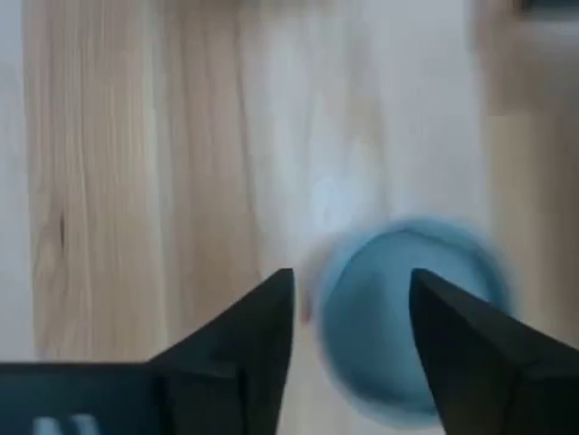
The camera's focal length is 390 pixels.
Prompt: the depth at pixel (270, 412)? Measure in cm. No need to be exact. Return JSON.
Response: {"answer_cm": 8}

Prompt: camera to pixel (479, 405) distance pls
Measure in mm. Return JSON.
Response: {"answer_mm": 66}

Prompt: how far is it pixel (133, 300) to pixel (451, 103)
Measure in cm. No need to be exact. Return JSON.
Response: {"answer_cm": 15}

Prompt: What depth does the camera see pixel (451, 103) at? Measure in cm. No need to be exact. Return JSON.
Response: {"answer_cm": 16}

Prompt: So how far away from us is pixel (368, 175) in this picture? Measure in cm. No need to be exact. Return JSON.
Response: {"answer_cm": 16}

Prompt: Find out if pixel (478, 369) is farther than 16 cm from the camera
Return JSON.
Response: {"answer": false}

